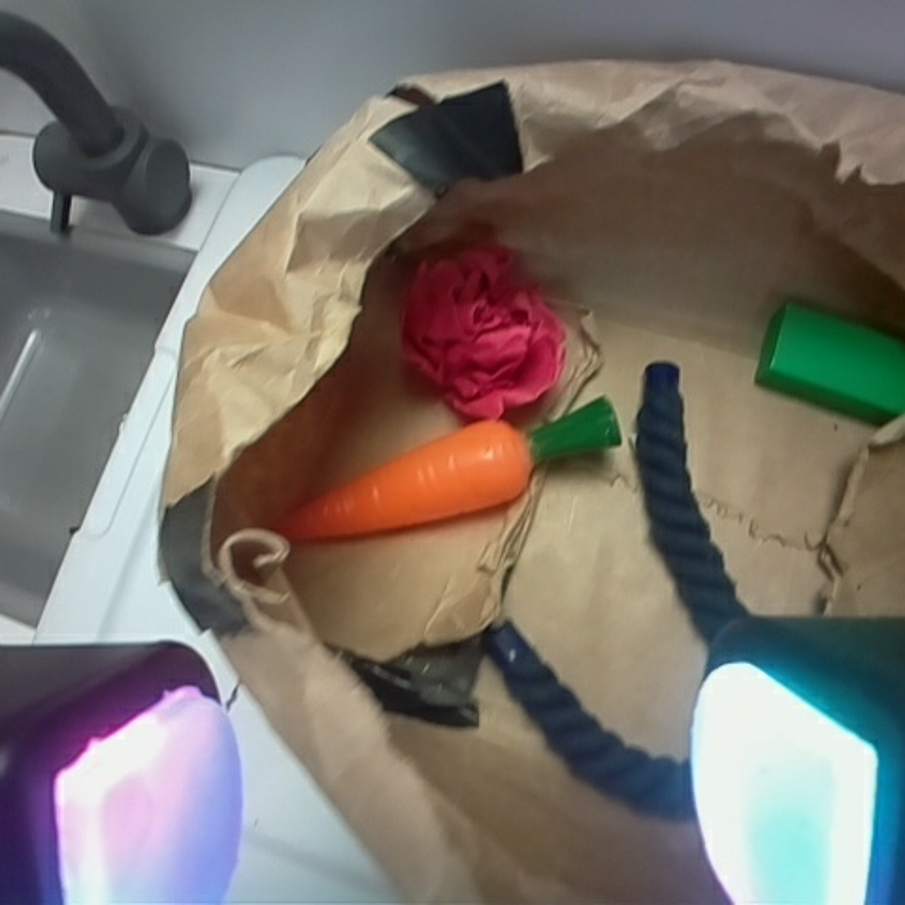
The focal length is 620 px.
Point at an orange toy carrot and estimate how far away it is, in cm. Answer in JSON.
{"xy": [425, 481], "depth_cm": 21.0}
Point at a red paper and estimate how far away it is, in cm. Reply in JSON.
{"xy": [481, 334], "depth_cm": 20.2}
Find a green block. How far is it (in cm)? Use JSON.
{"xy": [849, 364], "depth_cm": 21.8}
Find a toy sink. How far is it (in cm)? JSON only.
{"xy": [10, 404], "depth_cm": 33.7}
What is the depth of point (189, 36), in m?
0.231
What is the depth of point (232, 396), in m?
0.126
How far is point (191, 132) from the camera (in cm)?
28.4
